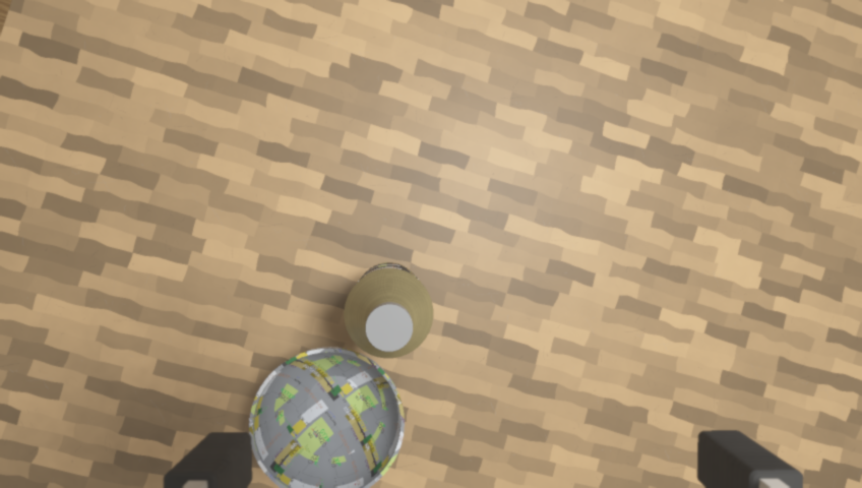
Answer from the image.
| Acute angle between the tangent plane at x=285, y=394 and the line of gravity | 42 degrees |
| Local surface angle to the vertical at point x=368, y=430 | 47 degrees |
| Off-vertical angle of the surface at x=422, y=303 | 28 degrees |
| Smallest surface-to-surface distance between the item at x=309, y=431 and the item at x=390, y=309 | 0.02 m |
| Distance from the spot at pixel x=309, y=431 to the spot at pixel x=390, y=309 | 0.26 m |
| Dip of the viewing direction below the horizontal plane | 85 degrees |
